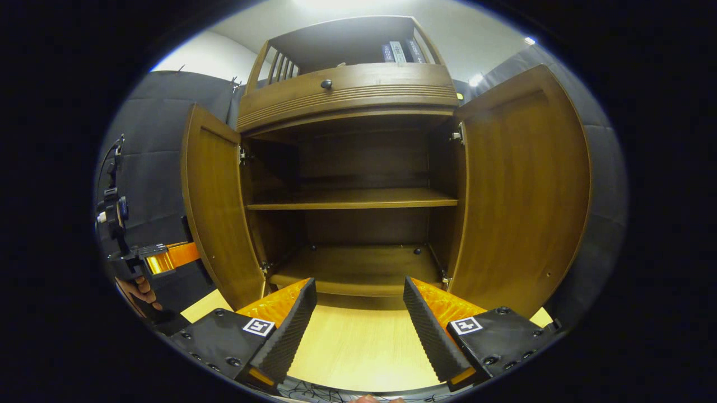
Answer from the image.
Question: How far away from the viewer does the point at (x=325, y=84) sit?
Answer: 0.301 meters

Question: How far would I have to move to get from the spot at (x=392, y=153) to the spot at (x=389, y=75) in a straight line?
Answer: 0.372 meters

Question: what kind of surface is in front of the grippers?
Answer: it's a light, yellowish surface that looks like wood.

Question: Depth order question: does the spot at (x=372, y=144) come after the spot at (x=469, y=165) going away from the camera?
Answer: yes

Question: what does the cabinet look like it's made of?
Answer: brown wood

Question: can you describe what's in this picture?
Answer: a fisheye view of a brown cabinet with both doors open and empty shelves, with black and orange gripper fingers in front and another gripper held by a hand on the left.

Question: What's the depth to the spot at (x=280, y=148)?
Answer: 0.583 meters

